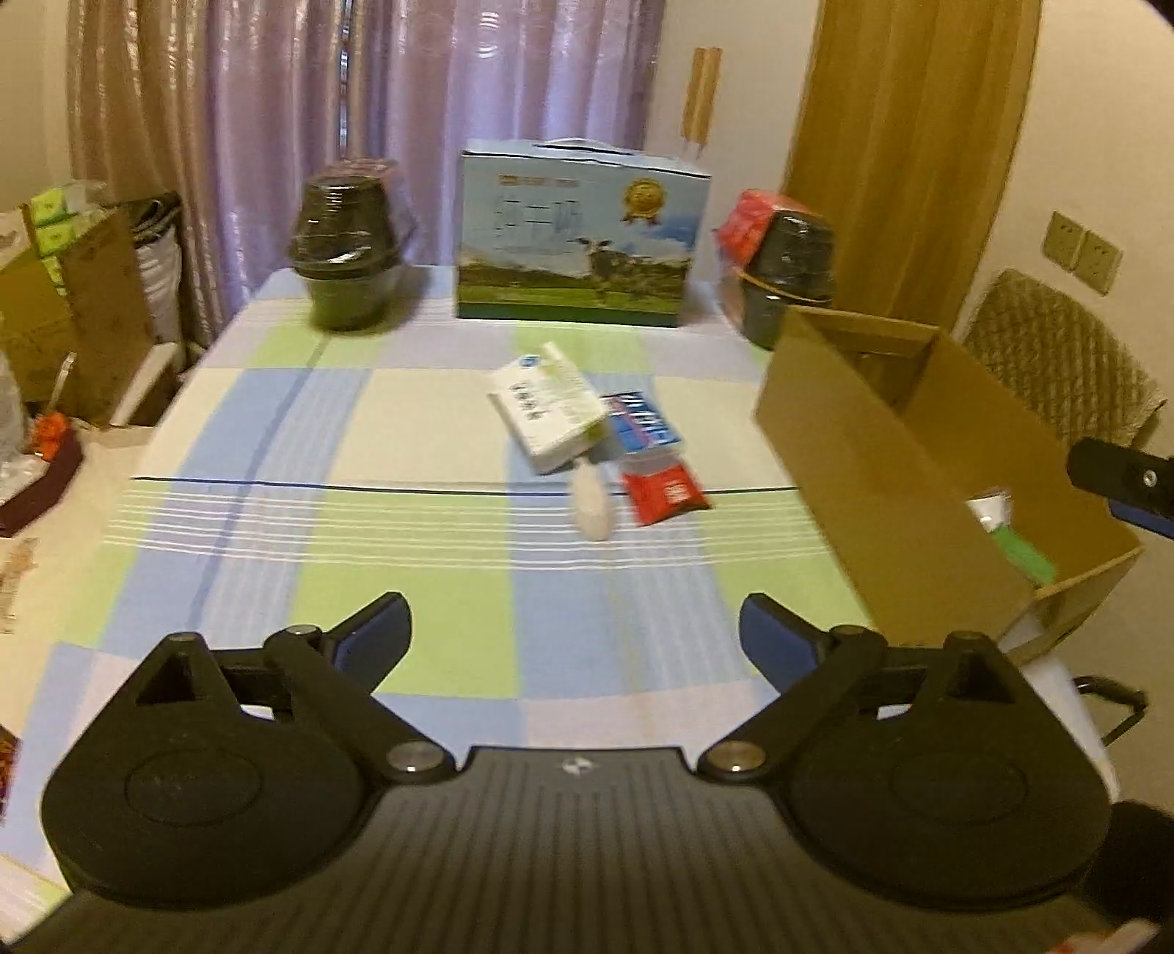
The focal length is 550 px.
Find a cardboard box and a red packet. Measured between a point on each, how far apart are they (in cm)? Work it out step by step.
Cardboard box: at (882, 419), depth ≈ 33.5 cm
Red packet: at (670, 492), depth ≈ 41.4 cm
Gap across the image ≈ 14.8 cm
Depth gap = 41.4 - 33.5 = 7.9 cm
Straight-line distance = √(gap across the image² + depth gap²) = √(14.8² + 7.9²) = 16.8 cm
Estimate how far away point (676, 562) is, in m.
0.382
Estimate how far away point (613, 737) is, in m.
0.276
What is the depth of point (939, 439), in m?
0.500
